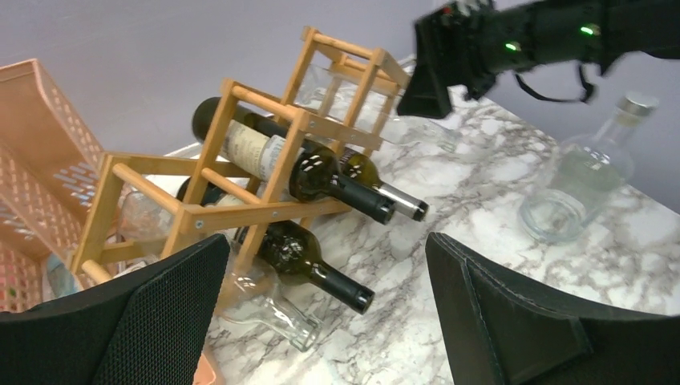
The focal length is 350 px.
(1) Is the dark wine bottle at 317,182 horizontally offset to the right of the gripper? Yes or no?
Solution: No
(2) vertically in the picture, does the dark wine bottle go down or up to reach the wooden wine rack at 371,72?
Solution: Up
(3) In the image, does the gripper appear to the left of the wooden wine rack at 371,72? Yes or no?
Solution: Yes
(4) Does the gripper overshoot the dark wine bottle with its fingertips when it advances 30 centimetres in its pointing direction? Yes or no?
Solution: Yes
(5) If we drive the gripper forward 80 centimetres, do the fingertips go past the point where they'd be even with the wooden wine rack at 371,72? Yes or no?
Solution: Yes
